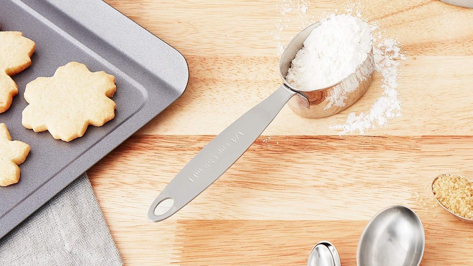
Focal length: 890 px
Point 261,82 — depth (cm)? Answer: 66.0
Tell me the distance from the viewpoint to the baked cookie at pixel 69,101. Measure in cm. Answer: 65.0
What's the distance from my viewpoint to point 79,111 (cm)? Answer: 64.5
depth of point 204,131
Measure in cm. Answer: 64.1
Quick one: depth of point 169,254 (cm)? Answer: 58.4
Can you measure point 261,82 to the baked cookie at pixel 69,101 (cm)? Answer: 14.1
